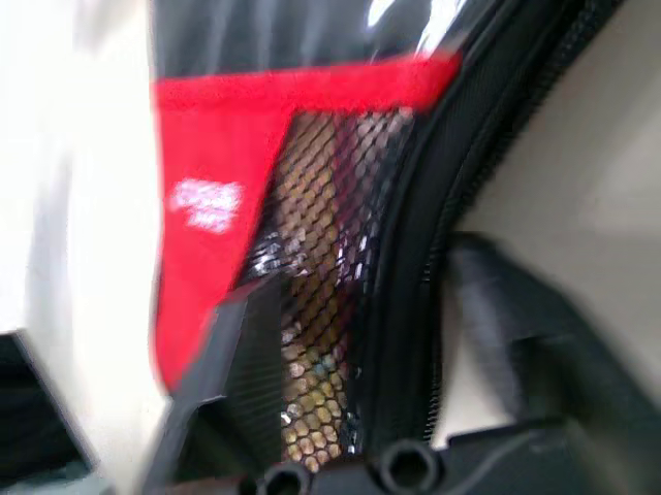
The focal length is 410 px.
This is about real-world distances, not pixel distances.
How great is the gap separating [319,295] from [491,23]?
2.69 inches

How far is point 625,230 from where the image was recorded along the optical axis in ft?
0.257

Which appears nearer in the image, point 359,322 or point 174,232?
point 359,322

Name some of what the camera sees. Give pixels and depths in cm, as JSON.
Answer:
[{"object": "table tennis paddle", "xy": [315, 299], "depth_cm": 10.3}]

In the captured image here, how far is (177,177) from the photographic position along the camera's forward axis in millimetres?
142

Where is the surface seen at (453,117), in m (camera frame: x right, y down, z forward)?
(0.025, -0.026, 0.080)

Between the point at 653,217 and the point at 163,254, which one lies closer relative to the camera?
the point at 653,217

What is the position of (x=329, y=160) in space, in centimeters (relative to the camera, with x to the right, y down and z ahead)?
(0.1, -2.2, 10.1)

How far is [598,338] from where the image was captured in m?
0.064

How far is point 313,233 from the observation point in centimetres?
10.5

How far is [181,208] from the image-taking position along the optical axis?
14.2 cm

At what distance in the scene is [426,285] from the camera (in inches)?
3.60

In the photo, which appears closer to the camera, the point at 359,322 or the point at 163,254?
the point at 359,322

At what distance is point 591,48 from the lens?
7.9 centimetres

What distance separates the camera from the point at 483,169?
0.084 meters

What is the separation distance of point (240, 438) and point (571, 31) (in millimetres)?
97

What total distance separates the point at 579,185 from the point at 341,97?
0.179 ft
